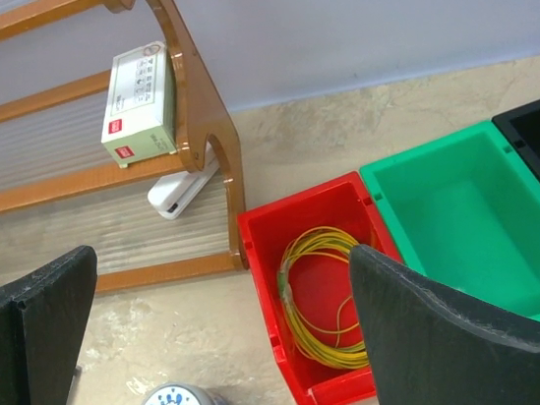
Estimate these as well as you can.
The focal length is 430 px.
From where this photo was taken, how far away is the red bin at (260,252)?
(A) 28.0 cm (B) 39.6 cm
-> B
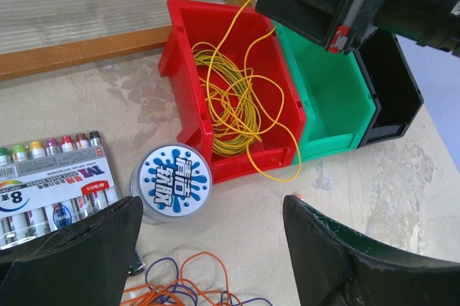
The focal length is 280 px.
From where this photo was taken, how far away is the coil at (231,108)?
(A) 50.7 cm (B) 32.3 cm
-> B
